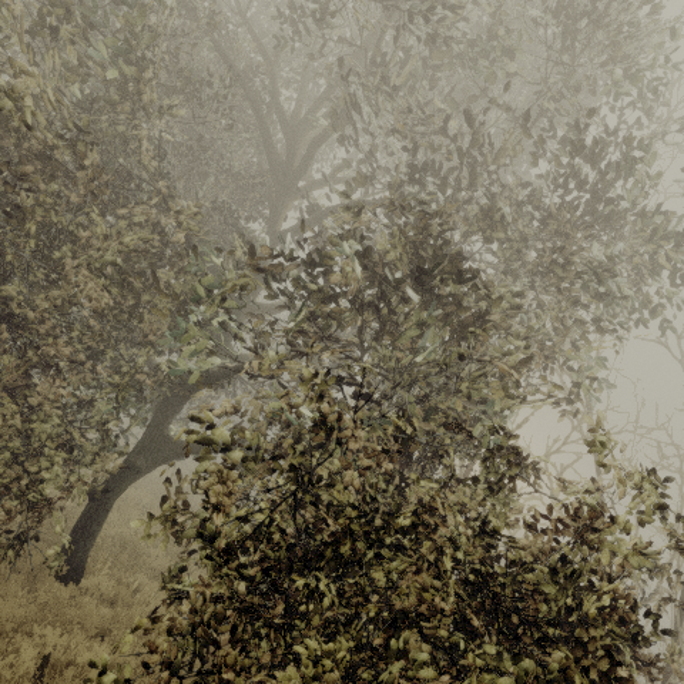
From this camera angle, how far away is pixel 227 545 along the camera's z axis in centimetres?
257

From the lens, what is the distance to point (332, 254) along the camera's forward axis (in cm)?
476

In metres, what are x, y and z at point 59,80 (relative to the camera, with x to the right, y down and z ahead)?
(-3.30, -3.06, 5.50)

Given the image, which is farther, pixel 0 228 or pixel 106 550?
pixel 106 550

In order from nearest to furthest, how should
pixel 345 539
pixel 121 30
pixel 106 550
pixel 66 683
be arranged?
pixel 345 539, pixel 66 683, pixel 121 30, pixel 106 550

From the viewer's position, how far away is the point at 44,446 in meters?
6.42

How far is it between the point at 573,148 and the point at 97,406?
7.86 meters

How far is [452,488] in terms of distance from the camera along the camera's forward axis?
4.60 meters

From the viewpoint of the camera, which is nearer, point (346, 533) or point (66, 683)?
point (346, 533)

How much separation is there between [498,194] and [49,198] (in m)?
5.46

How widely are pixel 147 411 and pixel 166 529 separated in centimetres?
397

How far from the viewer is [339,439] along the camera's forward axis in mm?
2686

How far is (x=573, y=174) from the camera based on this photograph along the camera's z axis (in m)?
6.17

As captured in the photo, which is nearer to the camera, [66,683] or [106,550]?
[66,683]

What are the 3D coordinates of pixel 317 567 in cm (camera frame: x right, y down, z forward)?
(-17, 159, 320)

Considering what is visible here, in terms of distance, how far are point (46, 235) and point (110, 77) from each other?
6.20ft

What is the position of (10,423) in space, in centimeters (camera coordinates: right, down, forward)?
(-389, 97, 551)

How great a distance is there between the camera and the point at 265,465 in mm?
4416

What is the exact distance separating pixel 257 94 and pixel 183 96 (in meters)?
1.87

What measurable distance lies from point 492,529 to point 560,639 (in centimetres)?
114

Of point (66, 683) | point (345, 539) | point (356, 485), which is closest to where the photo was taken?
point (345, 539)

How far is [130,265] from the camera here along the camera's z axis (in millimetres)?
6556

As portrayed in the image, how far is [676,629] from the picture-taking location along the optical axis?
20.4ft
